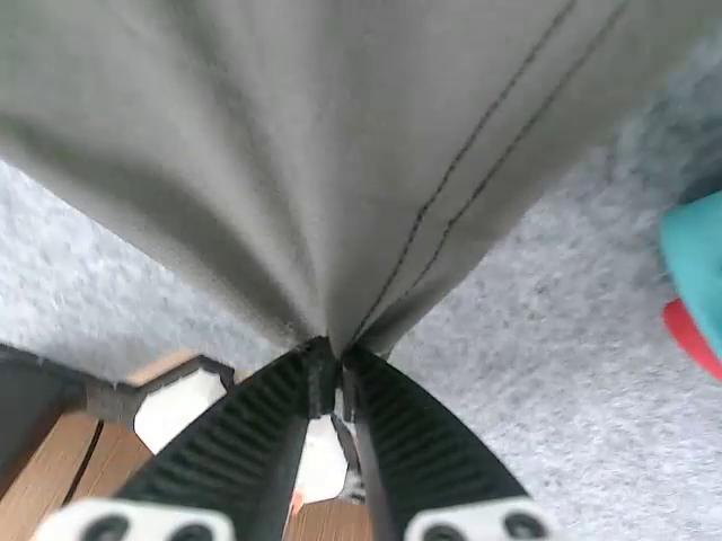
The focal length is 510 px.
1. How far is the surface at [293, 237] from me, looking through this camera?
0.147 m
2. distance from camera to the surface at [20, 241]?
0.207 m
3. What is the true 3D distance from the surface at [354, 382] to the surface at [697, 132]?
0.111 m
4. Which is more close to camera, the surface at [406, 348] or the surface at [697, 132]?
the surface at [697, 132]
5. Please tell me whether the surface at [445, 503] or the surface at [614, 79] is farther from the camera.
the surface at [614, 79]
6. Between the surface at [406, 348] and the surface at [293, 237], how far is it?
0.088 m
